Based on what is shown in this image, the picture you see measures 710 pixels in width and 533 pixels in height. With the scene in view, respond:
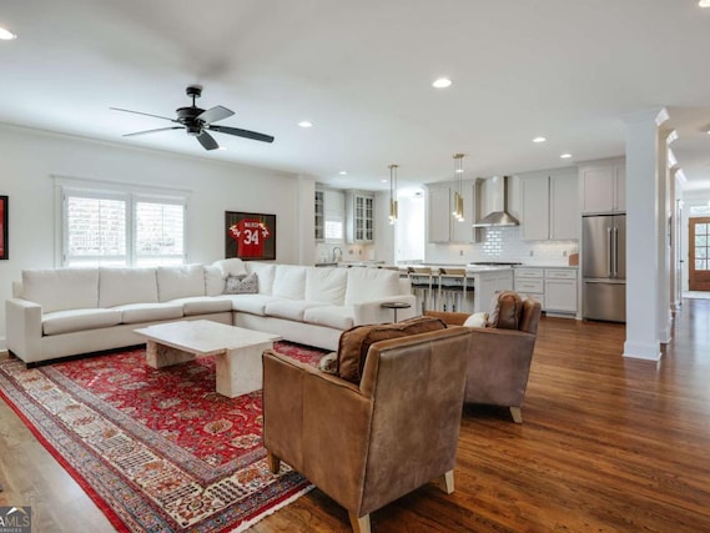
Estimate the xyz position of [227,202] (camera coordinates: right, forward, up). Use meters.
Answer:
(-2.13, 6.96, 1.07)

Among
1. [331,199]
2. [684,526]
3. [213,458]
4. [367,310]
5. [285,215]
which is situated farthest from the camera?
[331,199]

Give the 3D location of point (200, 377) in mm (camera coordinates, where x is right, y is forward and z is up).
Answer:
(-1409, 3780, -1010)

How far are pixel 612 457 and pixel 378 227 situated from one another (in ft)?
26.6

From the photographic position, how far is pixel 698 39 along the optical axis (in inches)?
114

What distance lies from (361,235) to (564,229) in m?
4.37

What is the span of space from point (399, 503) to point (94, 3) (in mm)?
3200

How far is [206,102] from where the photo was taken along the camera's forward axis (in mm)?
4086

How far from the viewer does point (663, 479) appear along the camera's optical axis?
2164 mm

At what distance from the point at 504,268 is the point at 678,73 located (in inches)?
143

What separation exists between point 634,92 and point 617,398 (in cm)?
273

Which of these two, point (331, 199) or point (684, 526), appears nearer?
point (684, 526)

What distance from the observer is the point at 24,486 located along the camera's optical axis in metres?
2.04

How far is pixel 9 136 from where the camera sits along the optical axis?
15.7 ft

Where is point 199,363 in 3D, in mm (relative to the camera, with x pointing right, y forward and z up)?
(-1580, 4206, -985)

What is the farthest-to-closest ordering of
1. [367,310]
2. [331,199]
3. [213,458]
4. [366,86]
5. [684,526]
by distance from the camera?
1. [331,199]
2. [367,310]
3. [366,86]
4. [213,458]
5. [684,526]

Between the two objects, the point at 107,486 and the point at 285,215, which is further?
the point at 285,215

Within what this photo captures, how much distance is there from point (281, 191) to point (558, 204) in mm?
4980

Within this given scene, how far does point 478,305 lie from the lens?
590cm

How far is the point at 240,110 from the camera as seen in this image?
431cm

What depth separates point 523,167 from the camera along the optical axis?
7313 mm

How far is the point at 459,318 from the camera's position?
3.36 m

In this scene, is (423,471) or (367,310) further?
(367,310)
